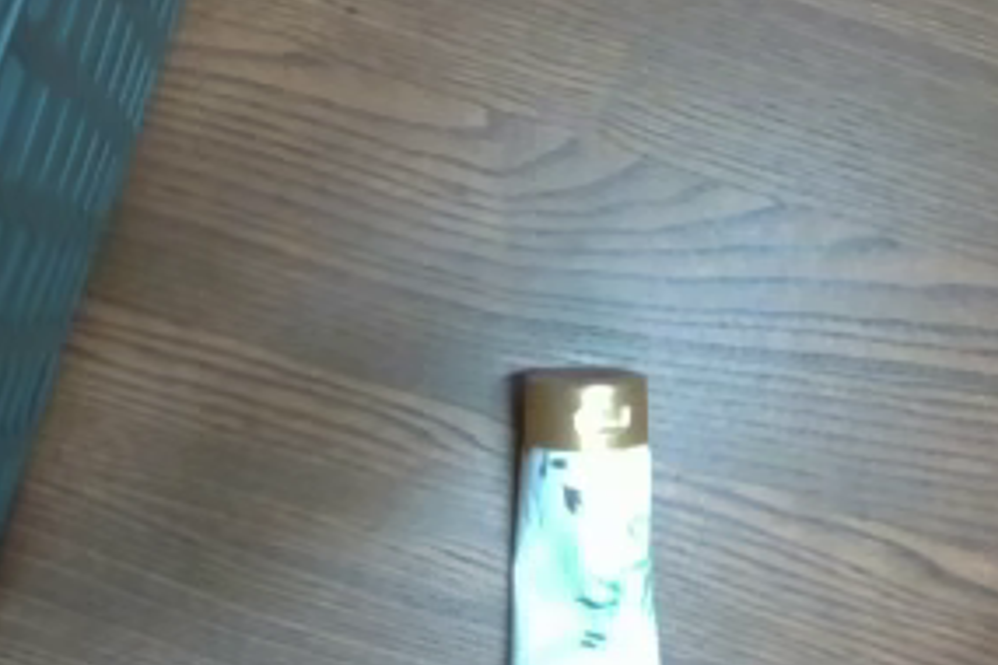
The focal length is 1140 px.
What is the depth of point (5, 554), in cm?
43.1
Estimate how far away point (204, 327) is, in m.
0.45
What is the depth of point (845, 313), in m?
0.49
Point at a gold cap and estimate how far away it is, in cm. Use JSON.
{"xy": [579, 407], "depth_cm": 43.0}
